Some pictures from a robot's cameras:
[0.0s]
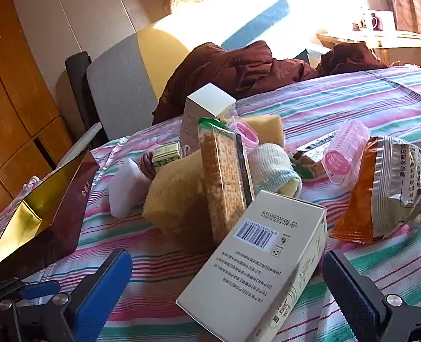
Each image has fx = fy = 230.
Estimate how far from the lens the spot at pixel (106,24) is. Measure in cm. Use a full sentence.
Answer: Seen from the camera, the spot at pixel (106,24) lies at a depth of 110.7 cm.
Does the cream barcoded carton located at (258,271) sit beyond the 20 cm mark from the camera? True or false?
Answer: false
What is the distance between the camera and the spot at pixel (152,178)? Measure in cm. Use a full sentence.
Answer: The estimated depth of the spot at pixel (152,178) from the camera is 28.4 cm.
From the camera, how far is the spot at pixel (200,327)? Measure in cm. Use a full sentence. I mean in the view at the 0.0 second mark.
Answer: The distance from the camera to the spot at pixel (200,327) is 14.5 cm.
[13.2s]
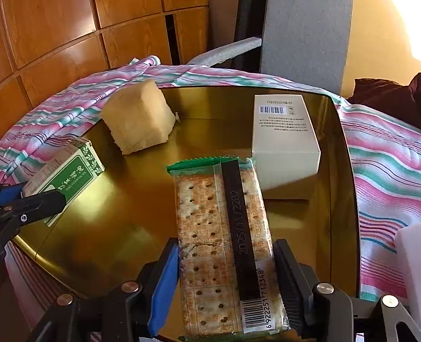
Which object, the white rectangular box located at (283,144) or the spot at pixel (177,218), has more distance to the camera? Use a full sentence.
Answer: Out of the white rectangular box located at (283,144) and the spot at pixel (177,218), the one further from the camera is the white rectangular box located at (283,144).
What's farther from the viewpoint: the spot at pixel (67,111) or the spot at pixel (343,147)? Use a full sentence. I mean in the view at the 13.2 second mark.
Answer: Between the spot at pixel (67,111) and the spot at pixel (343,147), the one lying at greater depth is the spot at pixel (67,111).
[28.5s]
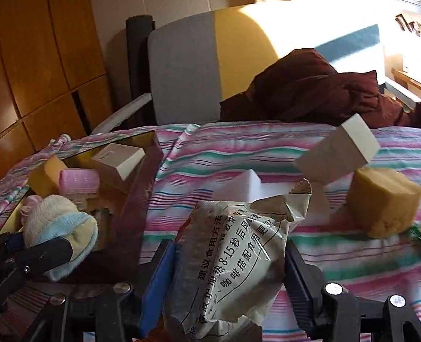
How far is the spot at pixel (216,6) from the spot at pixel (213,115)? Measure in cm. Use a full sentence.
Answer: A string stretched from the spot at pixel (216,6) to the spot at pixel (213,115) would measure 65.5 cm.
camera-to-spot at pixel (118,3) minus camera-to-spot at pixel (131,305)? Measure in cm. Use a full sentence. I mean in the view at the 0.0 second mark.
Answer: The distance from the camera to the spot at pixel (118,3) exceeds that to the spot at pixel (131,305) by 85.4 cm.
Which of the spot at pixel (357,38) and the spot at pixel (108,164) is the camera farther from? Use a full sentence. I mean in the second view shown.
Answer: Of the spot at pixel (357,38) and the spot at pixel (108,164), the more distant from the viewpoint is the spot at pixel (357,38).
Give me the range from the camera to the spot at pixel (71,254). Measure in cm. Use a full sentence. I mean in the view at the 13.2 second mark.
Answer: Along the camera's viewing axis, the spot at pixel (71,254) is 18.0 cm out.
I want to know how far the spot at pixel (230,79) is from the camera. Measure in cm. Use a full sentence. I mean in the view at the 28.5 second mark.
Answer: The spot at pixel (230,79) appears at a camera distance of 96.0 cm.
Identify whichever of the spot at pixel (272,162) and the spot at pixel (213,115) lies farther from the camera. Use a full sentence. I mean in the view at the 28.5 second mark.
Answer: Of the pair the spot at pixel (272,162) and the spot at pixel (213,115), the one farther out is the spot at pixel (213,115).
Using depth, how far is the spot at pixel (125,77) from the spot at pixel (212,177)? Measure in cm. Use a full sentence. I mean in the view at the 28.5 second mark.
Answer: The estimated distance from the spot at pixel (212,177) to the spot at pixel (125,77) is 139.1 cm.
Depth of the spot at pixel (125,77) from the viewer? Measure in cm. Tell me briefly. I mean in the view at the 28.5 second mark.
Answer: The spot at pixel (125,77) sits 140.8 cm from the camera.
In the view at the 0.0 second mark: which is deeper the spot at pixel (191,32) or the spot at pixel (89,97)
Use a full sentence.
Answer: Of the spot at pixel (191,32) and the spot at pixel (89,97), the more distant from the viewpoint is the spot at pixel (89,97).
